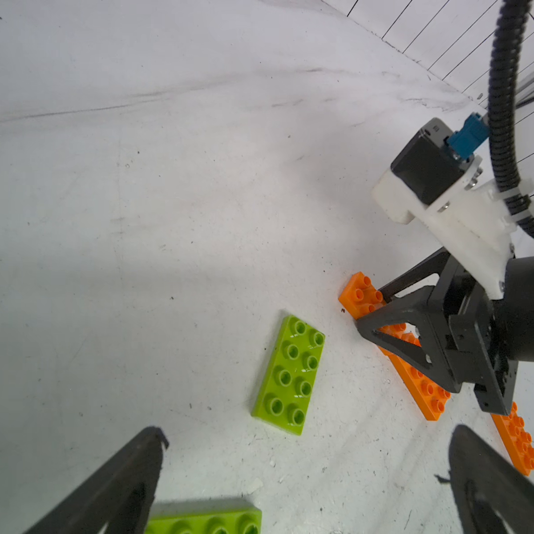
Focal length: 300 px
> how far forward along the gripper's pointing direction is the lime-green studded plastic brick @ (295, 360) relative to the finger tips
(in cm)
9
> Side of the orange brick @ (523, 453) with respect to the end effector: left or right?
right
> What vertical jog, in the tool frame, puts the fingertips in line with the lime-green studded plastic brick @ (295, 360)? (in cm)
down 5
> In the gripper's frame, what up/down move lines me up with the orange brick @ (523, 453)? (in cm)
down 21
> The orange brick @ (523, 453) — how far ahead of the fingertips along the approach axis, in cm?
13
